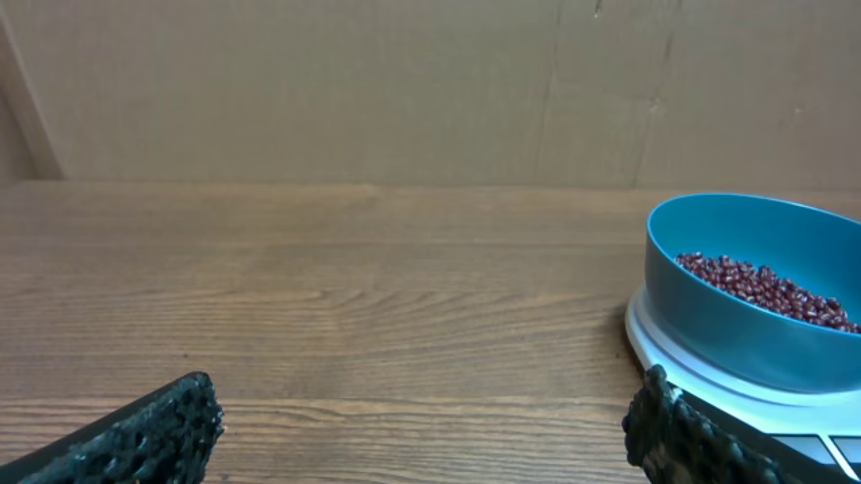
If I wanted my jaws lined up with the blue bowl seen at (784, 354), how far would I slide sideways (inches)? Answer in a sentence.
Lining my fingers up with the blue bowl seen at (784, 354) takes a sideways move of 7.5in right.
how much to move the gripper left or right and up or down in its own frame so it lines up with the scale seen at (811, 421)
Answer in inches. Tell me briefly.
Move 8.9in right and 5.4in down.
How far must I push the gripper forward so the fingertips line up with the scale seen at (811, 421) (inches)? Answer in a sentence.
Along the gripper's pointing direction, the scale seen at (811, 421) lies ahead of the fingertips by 4.5in.
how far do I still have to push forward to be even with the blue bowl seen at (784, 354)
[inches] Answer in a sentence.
Measured along the approach axis, the fingertips are short of the blue bowl seen at (784, 354) by 4.4in.
